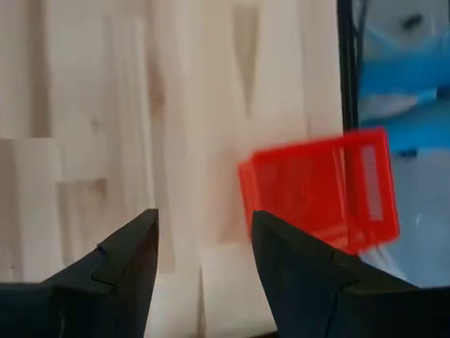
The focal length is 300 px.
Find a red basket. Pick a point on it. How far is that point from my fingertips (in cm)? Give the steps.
Where the fingertips would meet: pixel (211, 224), depth ~ 11.0 cm
Red basket: pixel (319, 182), depth ~ 33.3 cm
Forward = object depth - fingertip depth = 33.3 - 11.0 = 22.3 cm
Right of the fingertips ~ 13.9 cm
Down from the fingertips ~ -0.7 cm
Distance = sqrt(forward**2 + right**2 + down**2) = sqrt(22.3**2 + 13.9**2 + (-0.7)**2) = 26.3 cm
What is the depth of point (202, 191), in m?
0.311
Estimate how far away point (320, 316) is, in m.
0.065
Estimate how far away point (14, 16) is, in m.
0.262
